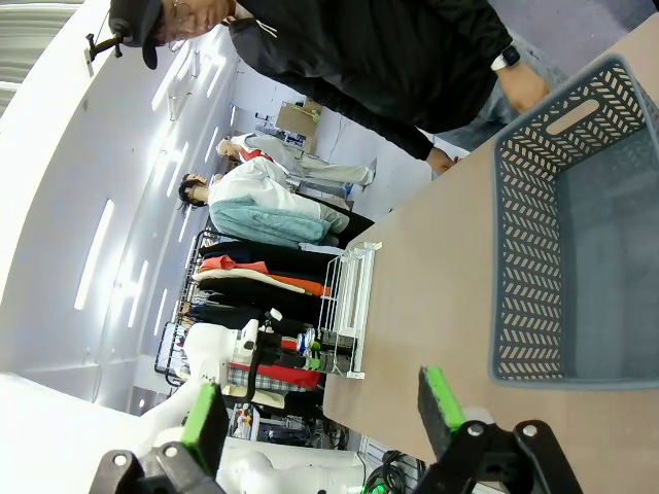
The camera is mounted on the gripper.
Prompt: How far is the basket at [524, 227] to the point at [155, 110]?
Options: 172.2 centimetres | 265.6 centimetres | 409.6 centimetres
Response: 409.6 centimetres

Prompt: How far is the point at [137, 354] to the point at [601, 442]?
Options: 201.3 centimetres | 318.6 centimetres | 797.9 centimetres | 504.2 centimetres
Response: 504.2 centimetres

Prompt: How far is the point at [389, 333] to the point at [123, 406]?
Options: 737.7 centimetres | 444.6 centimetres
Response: 444.6 centimetres

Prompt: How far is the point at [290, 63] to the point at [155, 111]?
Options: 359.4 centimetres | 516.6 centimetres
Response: 359.4 centimetres

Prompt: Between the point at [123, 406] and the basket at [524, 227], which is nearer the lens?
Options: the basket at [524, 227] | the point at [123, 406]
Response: the basket at [524, 227]

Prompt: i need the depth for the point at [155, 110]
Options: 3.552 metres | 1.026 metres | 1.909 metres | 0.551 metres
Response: 3.552 metres

